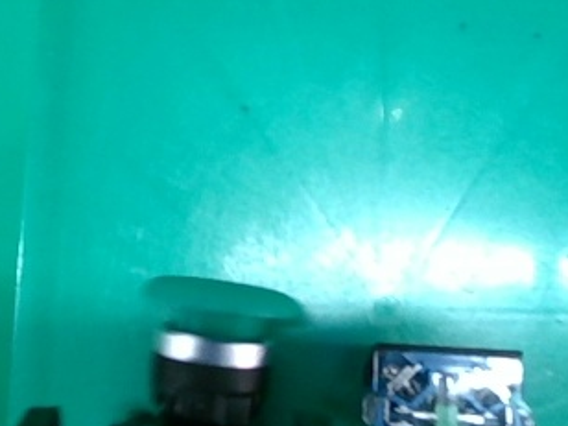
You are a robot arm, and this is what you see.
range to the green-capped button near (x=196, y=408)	17 cm
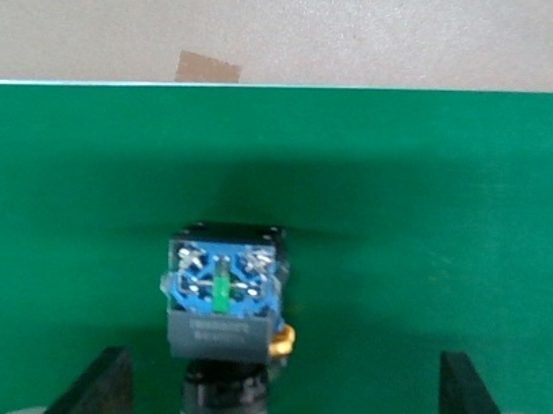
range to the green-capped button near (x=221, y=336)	16 cm
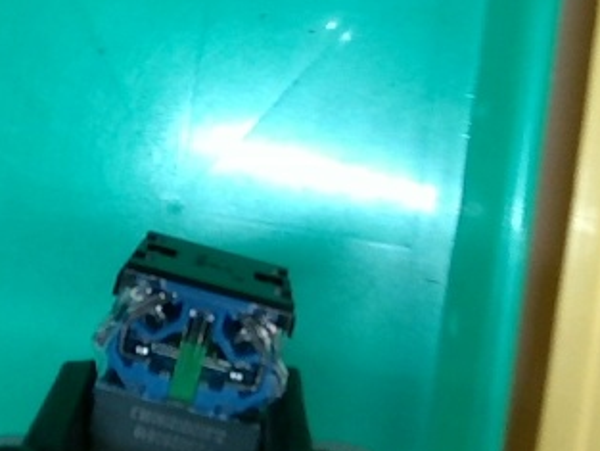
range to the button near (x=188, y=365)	14 cm
